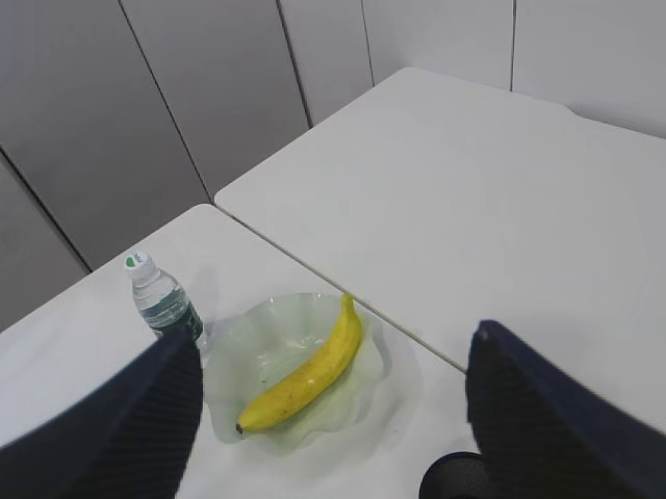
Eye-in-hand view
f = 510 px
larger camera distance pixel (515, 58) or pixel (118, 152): Pixel (118, 152)
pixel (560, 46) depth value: 95.7 cm
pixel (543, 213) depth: 81.5 cm
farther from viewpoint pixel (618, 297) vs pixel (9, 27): Pixel (9, 27)
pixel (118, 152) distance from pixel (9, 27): 38.2 cm
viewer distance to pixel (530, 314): 68.3 cm
